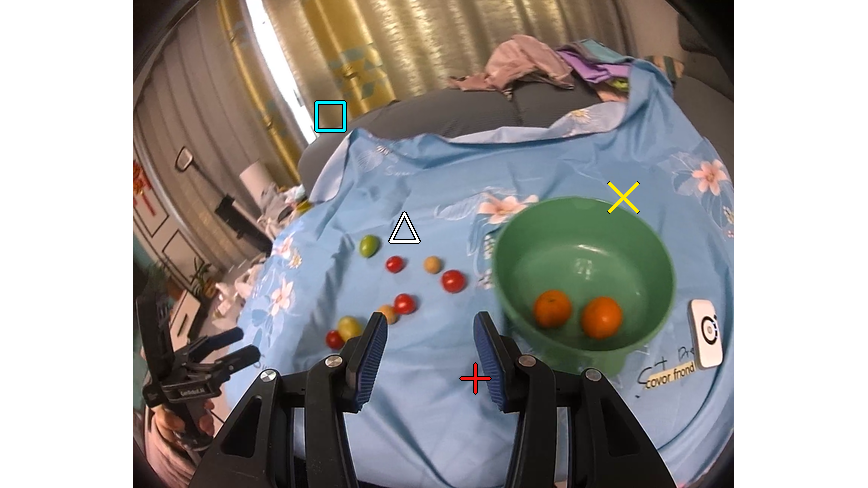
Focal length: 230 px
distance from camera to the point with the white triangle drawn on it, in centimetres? 42 centimetres.
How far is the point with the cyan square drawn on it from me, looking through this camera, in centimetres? 91 centimetres.
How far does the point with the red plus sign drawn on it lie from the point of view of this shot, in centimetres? 20 centimetres.
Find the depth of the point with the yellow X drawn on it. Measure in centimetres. 32 centimetres.
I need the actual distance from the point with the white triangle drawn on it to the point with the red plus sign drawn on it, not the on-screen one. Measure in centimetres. 29 centimetres.
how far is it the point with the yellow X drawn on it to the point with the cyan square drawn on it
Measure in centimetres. 120 centimetres.
